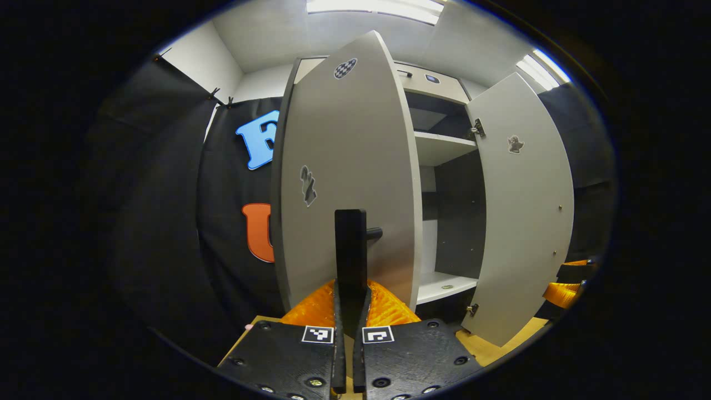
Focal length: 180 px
1. Is the spot at pixel (267, 205) more than 200 cm from where the picture was taken?
no
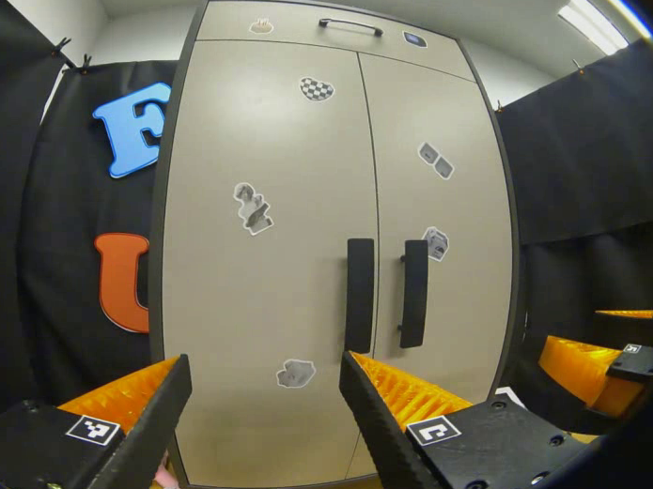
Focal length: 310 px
2. Is the spot at pixel (68, 38) more than 20 cm from where the picture was taken?
yes
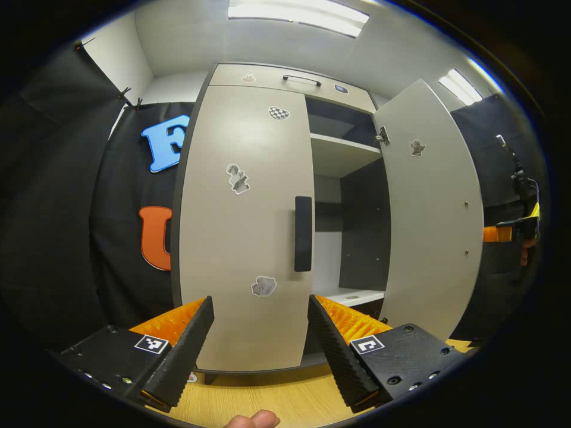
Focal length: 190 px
3. Is the spot at pixel (189, 138) more than 70 cm from where the picture was taken?
no
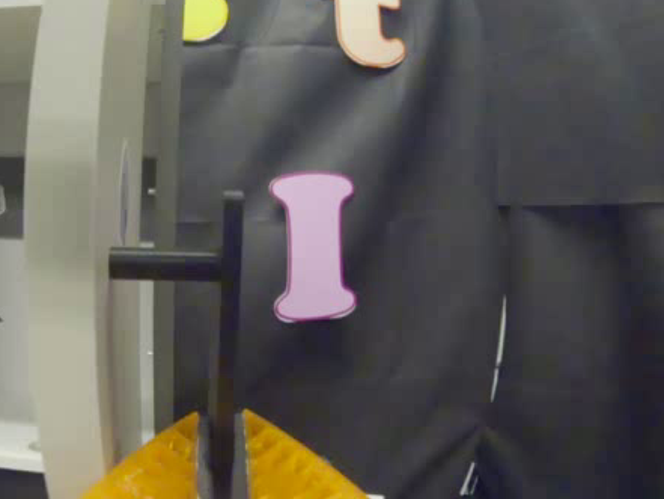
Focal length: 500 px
4. Is the spot at pixel (303, 258) more than 40 cm from where the picture was taken?
yes
